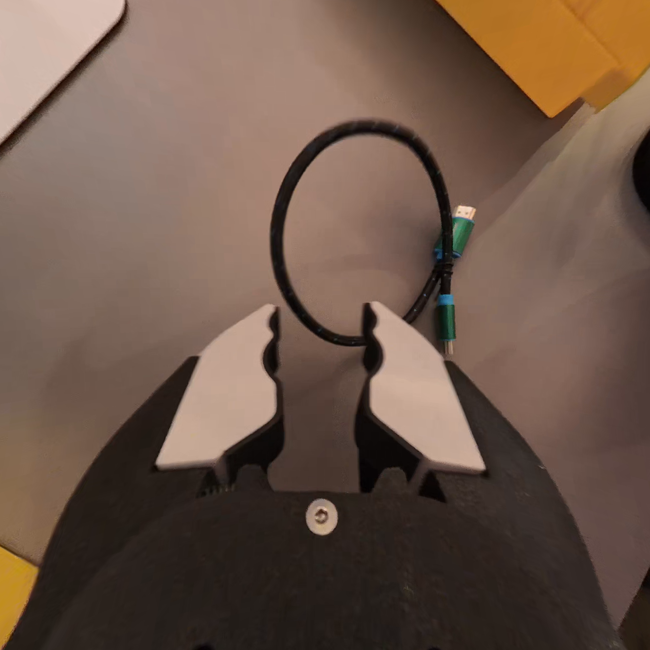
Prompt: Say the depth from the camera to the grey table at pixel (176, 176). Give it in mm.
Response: About 191 mm from the camera.

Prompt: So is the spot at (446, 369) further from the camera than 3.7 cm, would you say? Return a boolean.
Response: True

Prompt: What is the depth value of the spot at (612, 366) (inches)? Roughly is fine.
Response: It's 9 in away.

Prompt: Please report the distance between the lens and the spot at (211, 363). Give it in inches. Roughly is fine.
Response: Its depth is about 4 in.

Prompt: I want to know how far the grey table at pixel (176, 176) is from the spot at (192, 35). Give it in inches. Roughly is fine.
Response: approx 4 in

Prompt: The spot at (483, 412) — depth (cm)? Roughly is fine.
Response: It's about 7 cm away.

